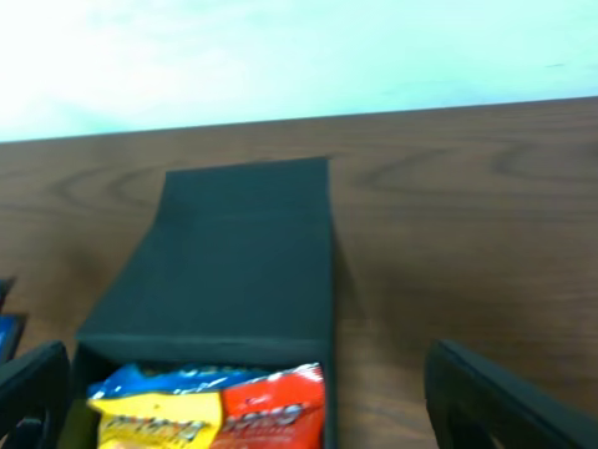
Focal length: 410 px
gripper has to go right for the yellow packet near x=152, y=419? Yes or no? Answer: No
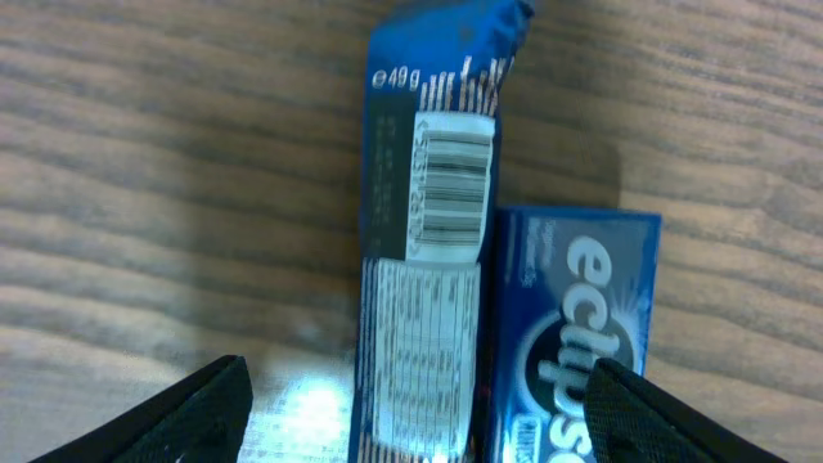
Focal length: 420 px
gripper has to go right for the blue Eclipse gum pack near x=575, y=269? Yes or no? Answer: Yes
